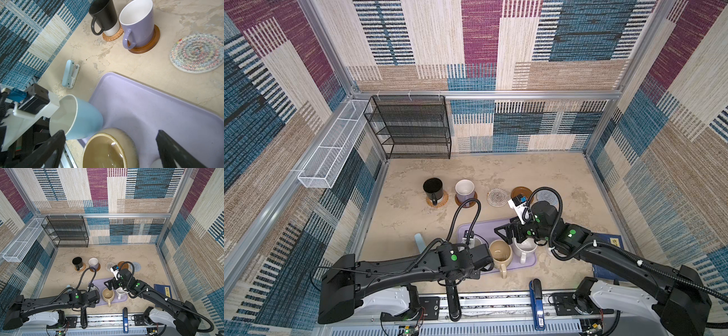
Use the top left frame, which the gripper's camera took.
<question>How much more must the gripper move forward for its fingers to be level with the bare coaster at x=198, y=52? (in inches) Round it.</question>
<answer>7in ahead.</answer>
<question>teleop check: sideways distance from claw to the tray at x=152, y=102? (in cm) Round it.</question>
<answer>11cm right or so.</answer>
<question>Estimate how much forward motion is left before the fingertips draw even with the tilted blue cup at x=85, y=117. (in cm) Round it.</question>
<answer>8cm.</answer>
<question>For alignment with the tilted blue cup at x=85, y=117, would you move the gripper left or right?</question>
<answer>Left, no doubt.</answer>
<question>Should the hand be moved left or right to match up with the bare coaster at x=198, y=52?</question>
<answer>Right, as far as I can tell.</answer>
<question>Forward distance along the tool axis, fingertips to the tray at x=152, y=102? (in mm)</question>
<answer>128mm.</answer>
